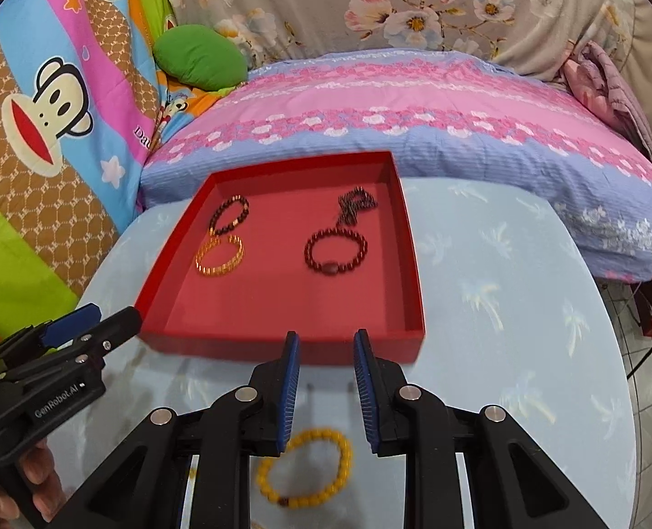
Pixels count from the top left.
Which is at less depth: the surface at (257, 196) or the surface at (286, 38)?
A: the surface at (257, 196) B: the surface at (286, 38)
A
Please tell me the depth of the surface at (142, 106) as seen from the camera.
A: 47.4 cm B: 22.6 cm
A
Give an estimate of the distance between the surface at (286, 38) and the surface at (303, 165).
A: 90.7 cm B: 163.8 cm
A
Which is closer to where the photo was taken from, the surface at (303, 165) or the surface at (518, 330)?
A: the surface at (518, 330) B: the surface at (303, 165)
A
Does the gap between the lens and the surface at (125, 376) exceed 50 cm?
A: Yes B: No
B
